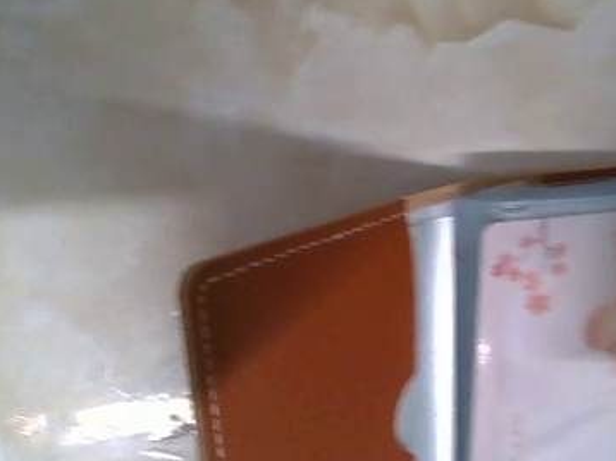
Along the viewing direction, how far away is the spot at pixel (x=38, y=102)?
14.4 cm
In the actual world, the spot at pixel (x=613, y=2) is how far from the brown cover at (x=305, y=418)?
12.2 cm
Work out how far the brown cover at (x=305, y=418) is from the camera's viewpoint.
16.1 cm
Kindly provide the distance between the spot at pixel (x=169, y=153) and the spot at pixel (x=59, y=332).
4.8 cm
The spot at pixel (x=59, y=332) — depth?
15.5 cm
